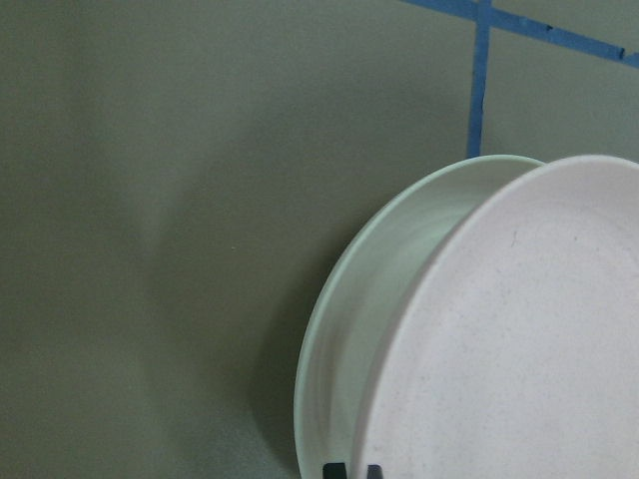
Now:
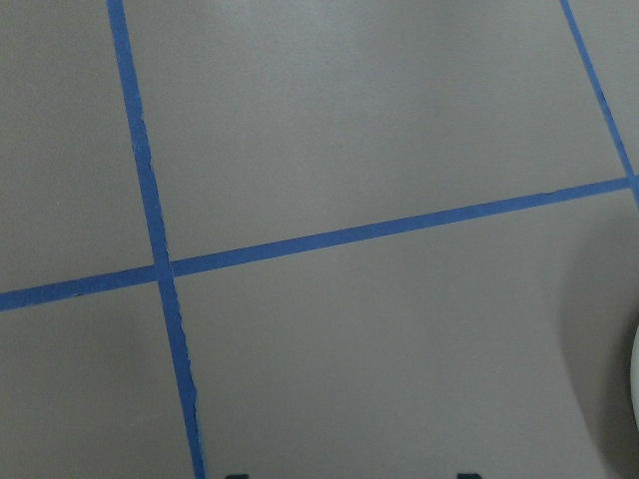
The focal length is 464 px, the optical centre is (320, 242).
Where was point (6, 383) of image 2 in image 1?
out of view
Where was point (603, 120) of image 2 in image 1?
out of view
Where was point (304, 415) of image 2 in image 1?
out of view
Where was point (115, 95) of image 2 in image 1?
out of view
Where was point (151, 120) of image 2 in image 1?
out of view
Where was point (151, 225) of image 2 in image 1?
out of view
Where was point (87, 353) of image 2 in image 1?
out of view
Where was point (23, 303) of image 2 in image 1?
out of view
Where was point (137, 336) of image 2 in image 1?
out of view
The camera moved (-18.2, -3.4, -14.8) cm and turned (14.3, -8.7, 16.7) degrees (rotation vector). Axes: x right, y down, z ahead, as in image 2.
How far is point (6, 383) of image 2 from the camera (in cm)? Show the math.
Same point in image 1: out of view, so can't triangulate
Depth ≈ 24.8 cm
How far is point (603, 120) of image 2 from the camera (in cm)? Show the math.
Same point in image 1: out of view, so can't triangulate
Depth ≈ 41.3 cm
